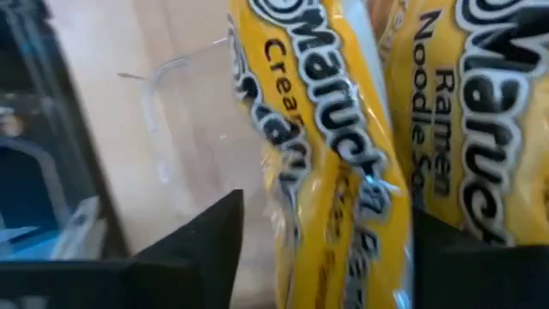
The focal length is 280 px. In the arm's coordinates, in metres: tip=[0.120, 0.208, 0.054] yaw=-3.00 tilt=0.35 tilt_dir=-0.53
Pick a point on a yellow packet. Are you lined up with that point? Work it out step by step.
Yellow packet: at (330, 154)
Going straight down, the gripper lands at: (300, 202)
Gap right in the picture ≈ 0.014 m
Gap up in the picture ≈ 0.024 m
Picture right, in the arm's axes = (cos(yaw), sin(yaw)) = (cos(-3.00), sin(-3.00)) = (-0.990, -0.141)
Picture up, in the arm's axes = (-sin(yaw), cos(yaw)) = (0.141, -0.990)
Move = gap right · picture right + gap up · picture up = 0.014 · (-0.990, -0.141) + 0.024 · (0.141, -0.990) = (-0.010, -0.026) m
New position = tip + move = (0.120, 0.208) + (-0.010, -0.026) = (0.110, 0.182) m
Distance to move = √((-0.010)² + (-0.026)²) = 0.028 m
Lined up (within 0.02 m)? 0.028 ≥ 0.02, so no
